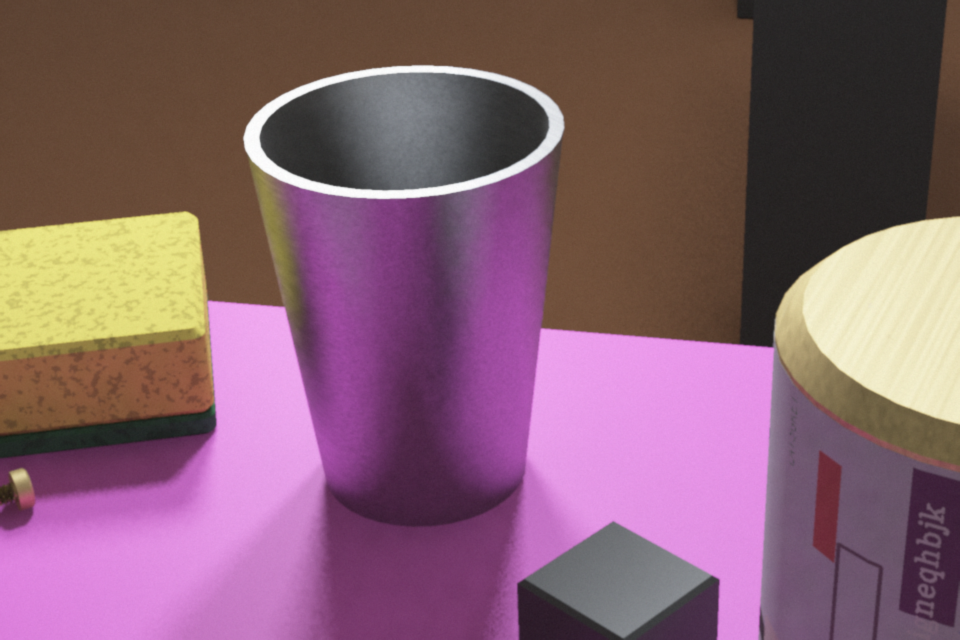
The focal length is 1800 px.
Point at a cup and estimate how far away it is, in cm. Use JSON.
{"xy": [413, 277], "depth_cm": 37.1}
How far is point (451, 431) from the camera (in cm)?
39.8
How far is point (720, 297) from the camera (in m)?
1.784
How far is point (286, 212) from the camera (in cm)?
37.4
